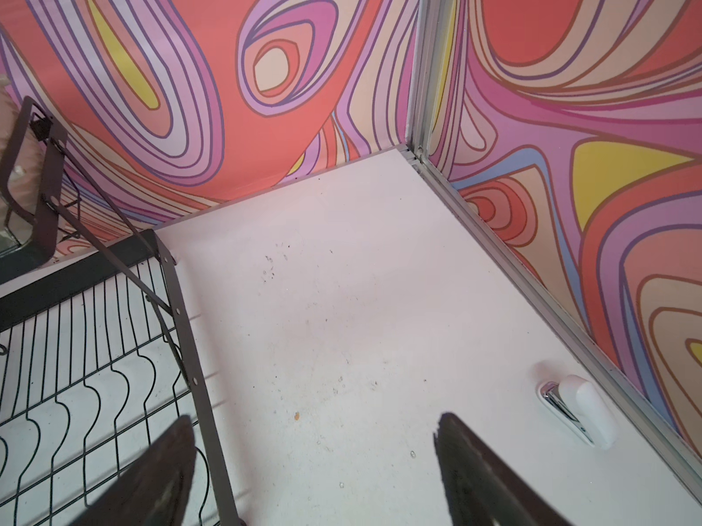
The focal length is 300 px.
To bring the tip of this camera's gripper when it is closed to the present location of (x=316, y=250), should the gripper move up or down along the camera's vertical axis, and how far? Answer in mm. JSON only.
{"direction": "up", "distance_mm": 69}

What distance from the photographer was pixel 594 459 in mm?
311

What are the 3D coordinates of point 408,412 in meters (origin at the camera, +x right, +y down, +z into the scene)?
(0.060, 0.153, 0.334)

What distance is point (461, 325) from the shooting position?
1.279 feet

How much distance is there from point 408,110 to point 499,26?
0.694 feet

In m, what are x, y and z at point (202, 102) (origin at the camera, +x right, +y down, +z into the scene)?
(-0.241, -0.242, 0.445)

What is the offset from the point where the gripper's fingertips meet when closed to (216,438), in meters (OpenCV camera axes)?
(-0.124, 0.118, 0.193)

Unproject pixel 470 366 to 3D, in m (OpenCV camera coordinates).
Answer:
(0.134, 0.112, 0.362)

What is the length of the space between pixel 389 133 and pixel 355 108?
97 millimetres

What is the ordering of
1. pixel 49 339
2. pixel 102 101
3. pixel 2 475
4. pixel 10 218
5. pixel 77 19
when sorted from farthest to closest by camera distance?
pixel 102 101 → pixel 49 339 → pixel 77 19 → pixel 2 475 → pixel 10 218

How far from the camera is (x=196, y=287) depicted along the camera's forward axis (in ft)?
1.421

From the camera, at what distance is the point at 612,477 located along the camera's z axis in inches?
11.97

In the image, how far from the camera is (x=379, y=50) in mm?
503

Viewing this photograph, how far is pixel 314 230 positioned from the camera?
49.2 centimetres

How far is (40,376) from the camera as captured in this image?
332mm

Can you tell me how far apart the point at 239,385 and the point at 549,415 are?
33.8 centimetres

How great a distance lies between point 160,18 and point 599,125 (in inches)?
20.92

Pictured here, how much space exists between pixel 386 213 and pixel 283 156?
228 mm

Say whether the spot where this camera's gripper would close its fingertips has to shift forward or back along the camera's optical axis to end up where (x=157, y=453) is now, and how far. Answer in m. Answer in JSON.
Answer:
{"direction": "back", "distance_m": 0.025}

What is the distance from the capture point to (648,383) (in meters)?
0.373

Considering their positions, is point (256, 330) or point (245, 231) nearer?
point (256, 330)

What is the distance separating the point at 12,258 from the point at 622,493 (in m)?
0.510

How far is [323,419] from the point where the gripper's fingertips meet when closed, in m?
0.260

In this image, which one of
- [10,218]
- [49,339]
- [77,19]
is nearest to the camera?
[10,218]

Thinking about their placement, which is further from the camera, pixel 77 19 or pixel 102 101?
pixel 102 101

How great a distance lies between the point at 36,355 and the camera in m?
0.347

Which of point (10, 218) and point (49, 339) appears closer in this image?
point (10, 218)
